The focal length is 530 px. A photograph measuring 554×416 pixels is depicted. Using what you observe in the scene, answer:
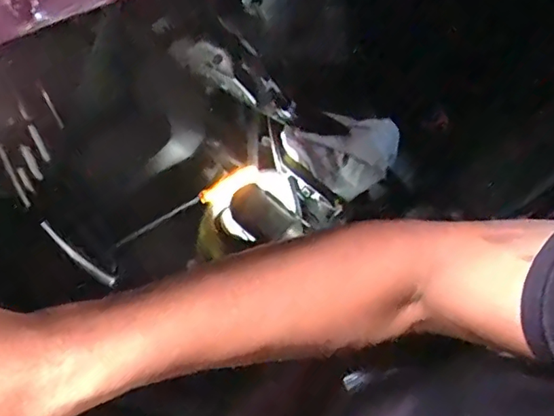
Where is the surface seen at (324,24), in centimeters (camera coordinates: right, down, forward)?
(7.1, -27.5, 78.8)

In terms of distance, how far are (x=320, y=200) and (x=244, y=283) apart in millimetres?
526

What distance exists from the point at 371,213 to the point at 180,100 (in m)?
0.393

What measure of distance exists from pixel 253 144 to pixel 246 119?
4.6 centimetres

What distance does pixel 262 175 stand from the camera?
2.885ft

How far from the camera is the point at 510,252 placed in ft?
0.951

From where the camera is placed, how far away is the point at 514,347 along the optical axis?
0.278 metres

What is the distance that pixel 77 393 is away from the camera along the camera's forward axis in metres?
0.242

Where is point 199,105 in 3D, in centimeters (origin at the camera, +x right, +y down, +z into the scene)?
(-13.8, -18.3, 95.3)

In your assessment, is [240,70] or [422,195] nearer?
[422,195]

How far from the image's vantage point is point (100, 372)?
24.9 cm

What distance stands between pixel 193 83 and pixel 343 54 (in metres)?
0.294

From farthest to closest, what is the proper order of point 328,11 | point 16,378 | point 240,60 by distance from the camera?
point 240,60
point 328,11
point 16,378

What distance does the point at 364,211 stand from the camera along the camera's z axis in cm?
87.7

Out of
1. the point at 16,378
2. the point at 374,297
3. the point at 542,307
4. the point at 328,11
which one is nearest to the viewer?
the point at 16,378

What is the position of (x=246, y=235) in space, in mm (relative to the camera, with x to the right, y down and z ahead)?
(-49, 44, 854)

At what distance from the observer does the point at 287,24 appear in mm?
860

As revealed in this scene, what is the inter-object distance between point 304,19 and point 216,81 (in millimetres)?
187

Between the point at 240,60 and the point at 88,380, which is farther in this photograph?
the point at 240,60

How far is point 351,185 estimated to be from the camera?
79.3 centimetres

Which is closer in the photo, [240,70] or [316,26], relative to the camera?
[316,26]

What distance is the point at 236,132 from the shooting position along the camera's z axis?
0.953m
